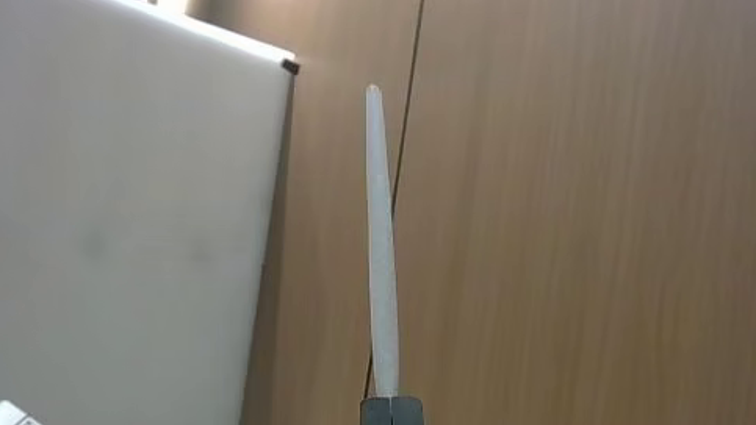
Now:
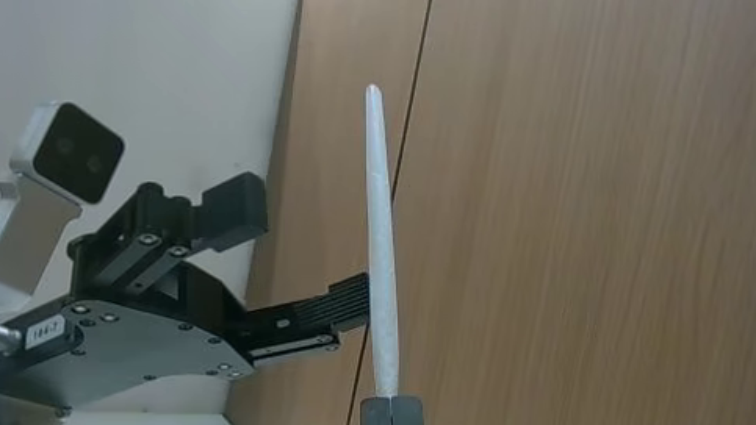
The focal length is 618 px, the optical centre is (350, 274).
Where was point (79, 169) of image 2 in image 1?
moved
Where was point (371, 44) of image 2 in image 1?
[360, 120]
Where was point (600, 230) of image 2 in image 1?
[576, 283]
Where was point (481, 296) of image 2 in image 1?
[473, 349]
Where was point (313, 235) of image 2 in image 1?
[313, 298]
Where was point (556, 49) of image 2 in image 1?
[526, 122]
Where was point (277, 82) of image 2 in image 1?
[273, 156]
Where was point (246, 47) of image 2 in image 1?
[243, 126]
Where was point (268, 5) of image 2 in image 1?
[262, 87]
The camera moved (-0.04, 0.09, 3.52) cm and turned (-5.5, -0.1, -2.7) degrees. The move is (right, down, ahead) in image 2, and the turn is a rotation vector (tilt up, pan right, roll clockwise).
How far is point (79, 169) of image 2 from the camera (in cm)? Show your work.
Match in image 1: it moved, so can't triangulate
Estimated depth: about 30.4 cm
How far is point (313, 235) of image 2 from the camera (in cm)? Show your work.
Match in image 1: (313, 298)
Lens distortion: small
Without the rotation = (313, 298) rotated by (5.5, 0.1, 2.7) degrees = (314, 237)
Disparity in y = 237 - 235 = 2 px, too small to triangulate
Estimated depth: about 73.8 cm
